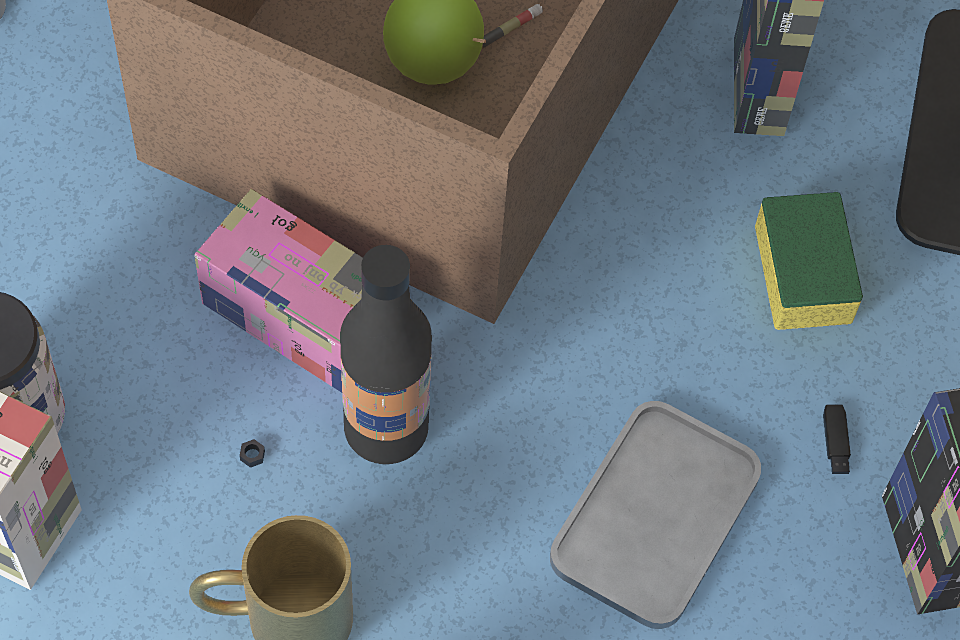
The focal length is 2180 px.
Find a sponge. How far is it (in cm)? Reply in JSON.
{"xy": [808, 260], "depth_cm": 157.1}
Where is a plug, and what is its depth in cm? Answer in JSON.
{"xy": [837, 438], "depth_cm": 154.1}
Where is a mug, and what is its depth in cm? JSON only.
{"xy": [288, 582], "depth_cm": 148.0}
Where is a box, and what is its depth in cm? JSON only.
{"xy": [281, 283], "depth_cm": 150.8}
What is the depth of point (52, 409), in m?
1.494
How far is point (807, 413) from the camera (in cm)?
155.8
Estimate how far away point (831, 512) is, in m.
1.523
